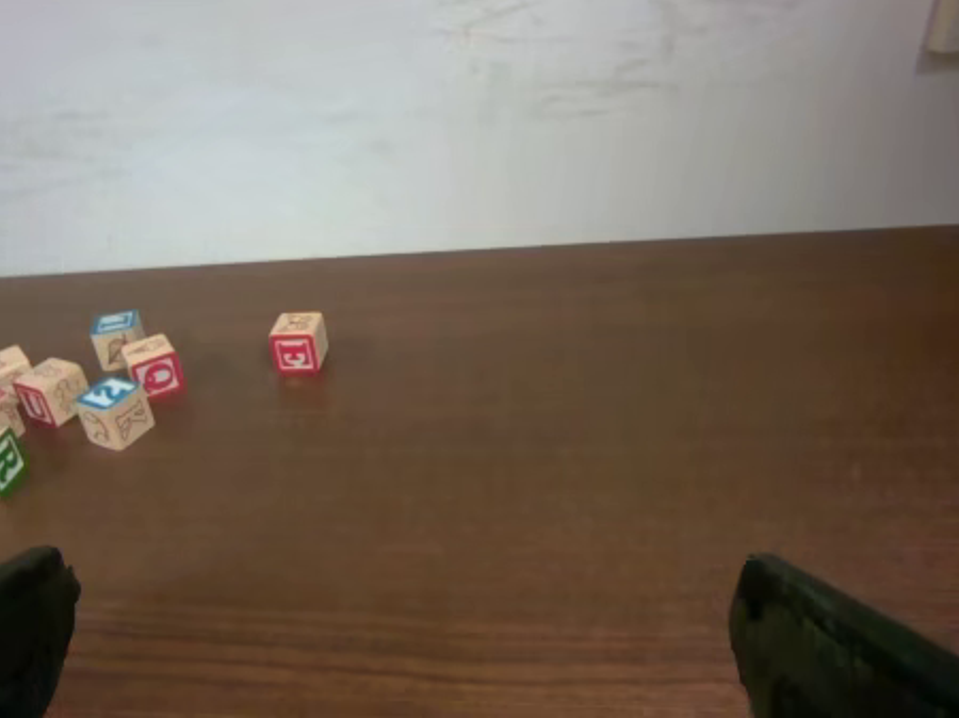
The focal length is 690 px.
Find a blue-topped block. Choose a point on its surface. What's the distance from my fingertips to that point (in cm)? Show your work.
Where the fingertips would meet: pixel (397, 585), depth ≈ 9.5 cm
Blue-topped block: pixel (116, 412), depth ≈ 40.6 cm
Forward = object depth − fingertip depth = 40.6 − 9.5 = 31.1 cm
Right of the fingertips ≈ -16.6 cm
Down from the fingertips ≈ 1.2 cm
Straight-line distance = √(forward² + right² + down²) = √(31.1² + (-16.6)² + 1.2²) = 35.3 cm
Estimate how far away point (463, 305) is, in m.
0.531
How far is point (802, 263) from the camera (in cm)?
54.4
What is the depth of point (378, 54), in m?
0.553
